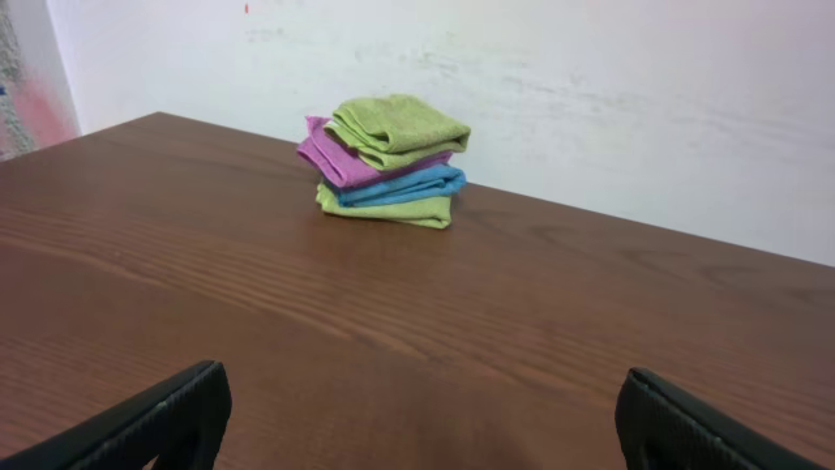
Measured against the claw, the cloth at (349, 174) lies left.
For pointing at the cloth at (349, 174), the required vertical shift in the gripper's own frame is down.
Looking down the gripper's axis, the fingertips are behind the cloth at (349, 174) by 35.3 centimeters.
